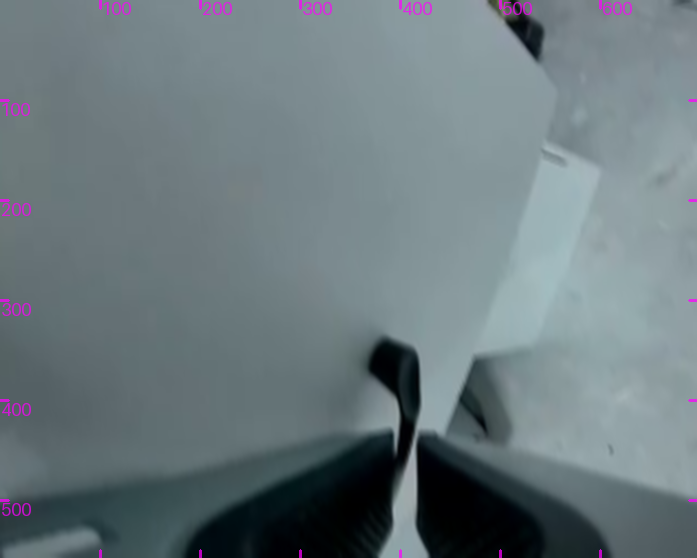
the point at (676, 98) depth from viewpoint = 30.9 cm
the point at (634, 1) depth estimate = 33.3 cm
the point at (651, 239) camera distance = 36.9 cm
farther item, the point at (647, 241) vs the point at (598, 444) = The point at (598, 444)
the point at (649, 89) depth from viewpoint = 34.5 cm
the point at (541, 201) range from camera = 43.6 cm
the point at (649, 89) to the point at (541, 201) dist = 25.8 cm
